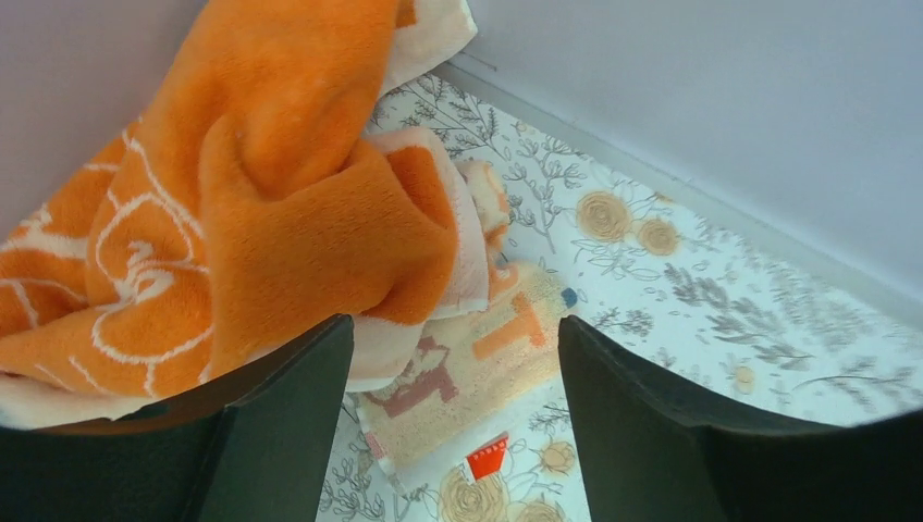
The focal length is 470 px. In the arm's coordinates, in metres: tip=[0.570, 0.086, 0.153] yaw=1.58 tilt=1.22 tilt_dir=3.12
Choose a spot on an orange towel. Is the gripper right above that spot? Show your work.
Orange towel: at (238, 227)
Spot straight below the gripper: (439, 379)
Error right in the image ≈ -0.083 m
Error up in the image ≈ 0.043 m
Image right, in the arm's axes = (cos(yaw), sin(yaw)) = (cos(1.58), sin(1.58)) = (-0.009, 1.000)
Image up, in the arm's axes = (-sin(yaw), cos(yaw)) = (-1.000, -0.009)
Move = error right × image right + error up × image up = -0.083 × (-0.009, 1.000) + 0.043 × (-1.000, -0.009) = (-0.042, -0.083) m
New position = tip + move = (0.570, 0.086) + (-0.042, -0.083) = (0.528, 0.003) m
Length of the move = √((-0.042)² + (-0.083)²) = 0.093 m
Lined up (within 0.02 m)? 0.093 ≥ 0.02, so no
